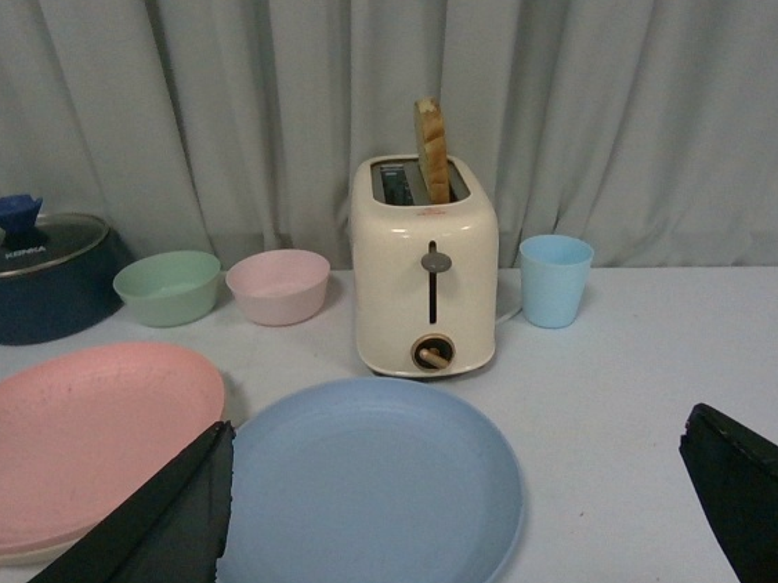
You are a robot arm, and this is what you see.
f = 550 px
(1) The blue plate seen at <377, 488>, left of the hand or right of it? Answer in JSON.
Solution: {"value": "left"}
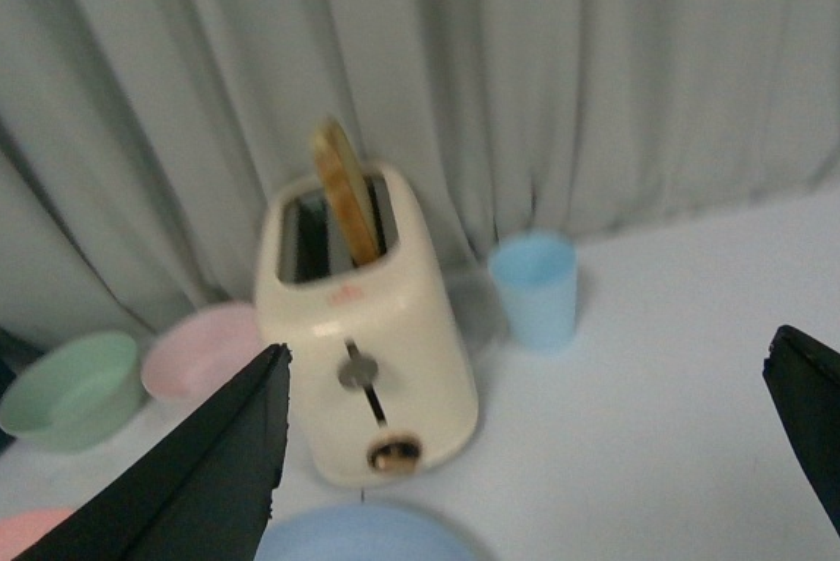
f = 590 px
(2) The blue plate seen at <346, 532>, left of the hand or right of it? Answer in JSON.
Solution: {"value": "left"}
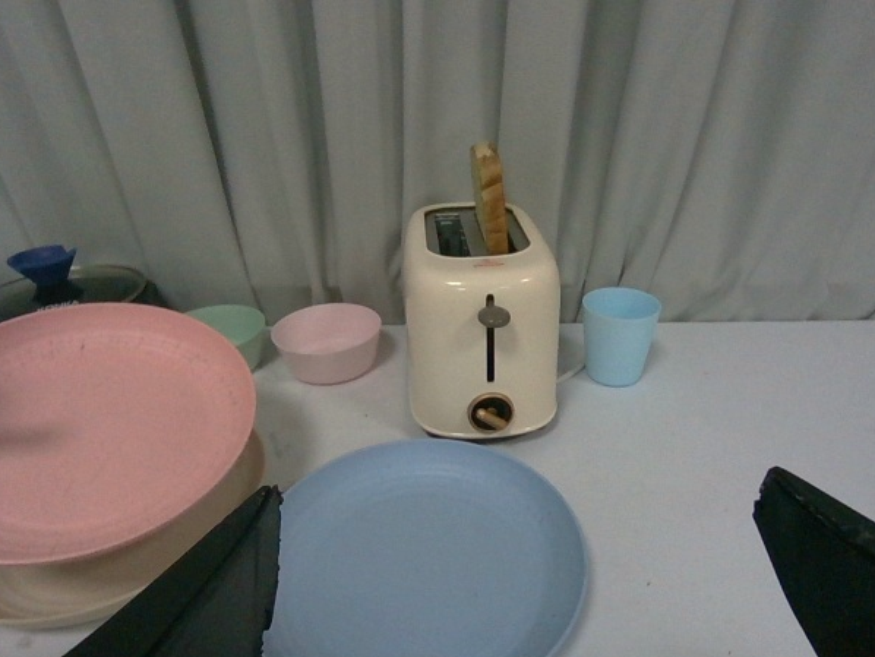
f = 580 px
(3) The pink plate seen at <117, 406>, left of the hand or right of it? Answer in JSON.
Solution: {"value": "left"}
